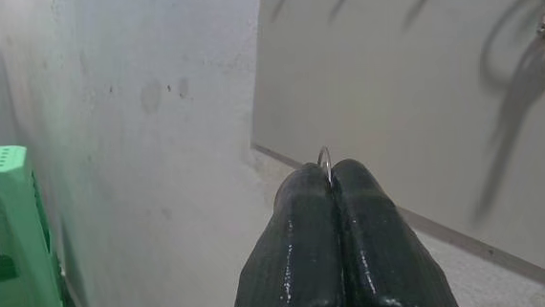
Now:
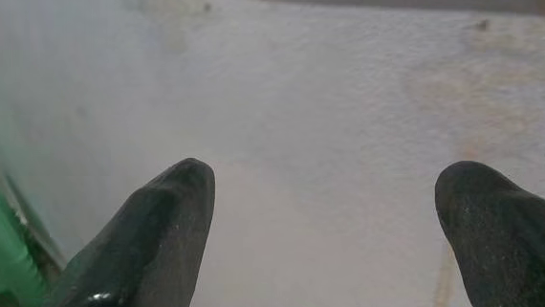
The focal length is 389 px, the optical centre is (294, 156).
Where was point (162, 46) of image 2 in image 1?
[265, 198]
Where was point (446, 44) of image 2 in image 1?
[519, 298]
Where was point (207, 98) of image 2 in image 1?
hidden
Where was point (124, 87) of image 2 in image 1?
[218, 212]
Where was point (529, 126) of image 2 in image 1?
out of view
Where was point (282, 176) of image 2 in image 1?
out of view
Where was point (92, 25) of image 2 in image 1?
[203, 158]
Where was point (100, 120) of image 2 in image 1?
[184, 225]
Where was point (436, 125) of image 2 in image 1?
out of view
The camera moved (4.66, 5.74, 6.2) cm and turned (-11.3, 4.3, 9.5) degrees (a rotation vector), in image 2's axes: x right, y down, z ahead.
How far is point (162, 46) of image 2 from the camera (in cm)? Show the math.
In image 1: (265, 198)
Lens distortion: small
Corrected for the turn = (265, 198) rotated by (11.3, -4.3, -9.5) degrees = (237, 128)
Parallax in y = 128 - 46 = 82 px
Pixels from centre = 128 - 156 = -28 px
Depth = (focal length · move down - pixels from centre · move ahead) / parallax = (389 · 5.74 - (-28) · 6.2) / 82 = (2232.86 - (-173.6)) / 82 = 2406.46 / 82 = 29.3 cm
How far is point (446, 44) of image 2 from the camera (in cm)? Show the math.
In image 1: (519, 298)
Lens distortion: small
Corrected for the turn = (519, 298) rotated by (11.3, -4.3, -9.5) degrees = (486, 179)
Parallax in y = 179 - 44 = 135 px
Pixels from centre = 179 - 156 = 23 px
Depth = (focal length · move down - pixels from centre · move ahead) / parallax = (389 · 5.74 - 23 · 6.2) / 135 = (2232.86 - 142.6) / 135 = 2090.26 / 135 = 15.5 cm
